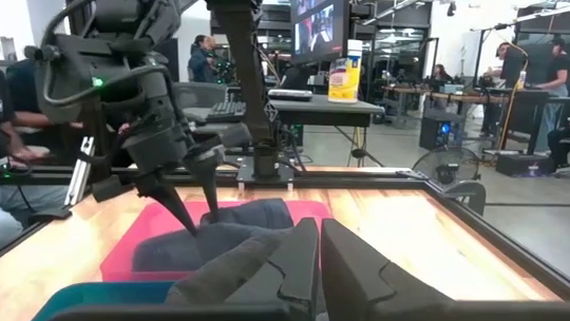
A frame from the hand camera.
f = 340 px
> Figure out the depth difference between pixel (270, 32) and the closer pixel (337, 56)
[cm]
around 370.7 cm
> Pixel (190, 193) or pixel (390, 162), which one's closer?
pixel (190, 193)
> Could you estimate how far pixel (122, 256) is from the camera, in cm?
around 37.8 cm
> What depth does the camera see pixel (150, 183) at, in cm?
around 36.8 cm
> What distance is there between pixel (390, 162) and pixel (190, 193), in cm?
around 299.4 cm
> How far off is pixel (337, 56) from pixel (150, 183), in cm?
around 83.9 cm
